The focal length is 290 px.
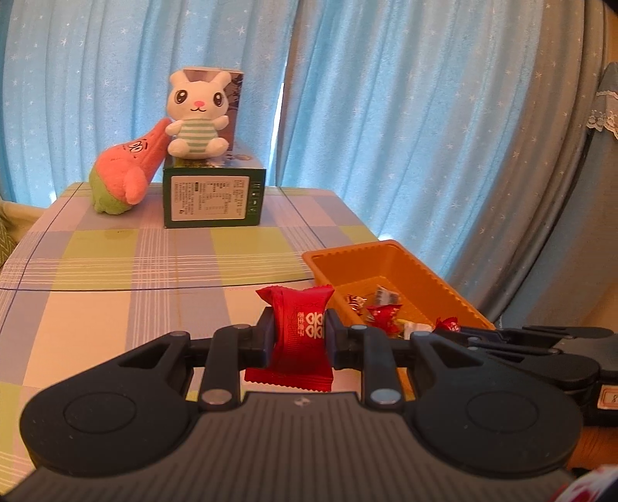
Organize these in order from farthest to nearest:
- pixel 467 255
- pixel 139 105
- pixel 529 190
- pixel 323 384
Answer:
1. pixel 467 255
2. pixel 529 190
3. pixel 139 105
4. pixel 323 384

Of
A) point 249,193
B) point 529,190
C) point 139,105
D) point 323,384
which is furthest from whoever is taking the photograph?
point 529,190

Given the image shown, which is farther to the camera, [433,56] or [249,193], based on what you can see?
[433,56]

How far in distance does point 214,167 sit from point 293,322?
44.0 centimetres

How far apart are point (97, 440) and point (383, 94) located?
0.930 meters

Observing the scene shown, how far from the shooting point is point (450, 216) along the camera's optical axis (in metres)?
0.956

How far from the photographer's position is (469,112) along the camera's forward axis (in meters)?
0.783

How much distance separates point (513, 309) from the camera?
1.044 meters

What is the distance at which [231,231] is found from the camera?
0.568 m

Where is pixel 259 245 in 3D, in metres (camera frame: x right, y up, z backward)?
(-0.079, -0.003, -0.546)

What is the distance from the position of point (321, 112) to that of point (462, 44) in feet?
1.796

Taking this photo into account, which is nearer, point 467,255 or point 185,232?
point 185,232

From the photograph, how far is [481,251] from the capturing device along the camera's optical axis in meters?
1.129

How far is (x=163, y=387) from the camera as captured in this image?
0.059 meters

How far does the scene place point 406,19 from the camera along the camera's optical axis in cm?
63.3

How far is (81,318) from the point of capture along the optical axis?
305 mm

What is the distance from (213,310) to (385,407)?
368mm

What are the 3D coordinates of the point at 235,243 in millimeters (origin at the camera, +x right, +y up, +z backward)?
(-124, 2, -536)

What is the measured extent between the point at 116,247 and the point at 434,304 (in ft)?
1.863

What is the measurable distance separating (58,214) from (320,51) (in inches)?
31.79

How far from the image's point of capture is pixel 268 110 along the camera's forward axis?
715 millimetres

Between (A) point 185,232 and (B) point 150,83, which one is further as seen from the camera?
(B) point 150,83

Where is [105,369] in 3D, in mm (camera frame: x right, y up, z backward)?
(-54, -35, -61)
